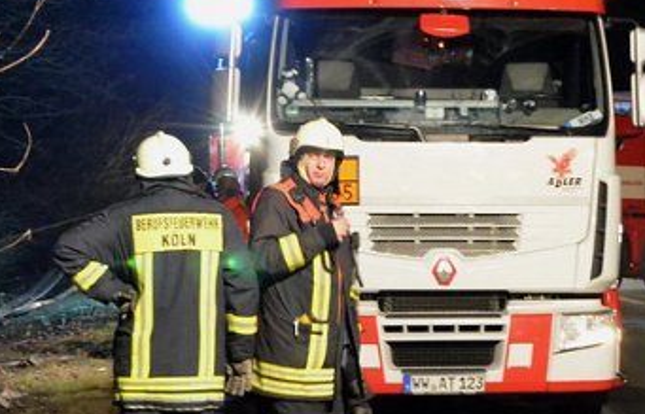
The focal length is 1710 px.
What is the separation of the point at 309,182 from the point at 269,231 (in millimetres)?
412

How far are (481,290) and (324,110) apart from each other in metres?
1.59

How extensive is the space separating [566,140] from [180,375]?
465 cm

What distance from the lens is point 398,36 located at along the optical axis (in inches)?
462

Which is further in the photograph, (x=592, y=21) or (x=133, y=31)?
(x=133, y=31)

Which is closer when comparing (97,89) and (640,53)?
(640,53)

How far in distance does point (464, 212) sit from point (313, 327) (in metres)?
3.30

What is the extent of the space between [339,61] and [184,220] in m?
4.47

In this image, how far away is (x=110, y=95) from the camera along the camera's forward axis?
3644 cm

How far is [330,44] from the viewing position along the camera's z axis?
38.5 feet

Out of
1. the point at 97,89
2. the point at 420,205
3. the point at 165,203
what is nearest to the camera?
the point at 165,203

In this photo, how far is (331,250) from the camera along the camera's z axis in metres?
8.01

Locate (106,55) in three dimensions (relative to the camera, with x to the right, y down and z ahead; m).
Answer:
(-4.11, -2.90, 33.54)

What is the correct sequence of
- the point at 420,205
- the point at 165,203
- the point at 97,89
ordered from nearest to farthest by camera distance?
the point at 165,203 < the point at 420,205 < the point at 97,89

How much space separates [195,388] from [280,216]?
1118 mm

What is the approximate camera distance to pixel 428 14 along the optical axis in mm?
11753

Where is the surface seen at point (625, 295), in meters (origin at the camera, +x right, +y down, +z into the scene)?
(4.73, 1.39, 26.55)

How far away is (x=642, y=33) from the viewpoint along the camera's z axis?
12.0 meters

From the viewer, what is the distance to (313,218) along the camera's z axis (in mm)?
8208

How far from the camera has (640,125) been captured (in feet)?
39.3

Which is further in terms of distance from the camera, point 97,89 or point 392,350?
point 97,89

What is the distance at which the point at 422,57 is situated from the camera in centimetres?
1170

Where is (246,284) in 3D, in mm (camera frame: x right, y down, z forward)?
(-331, 342, 7609)
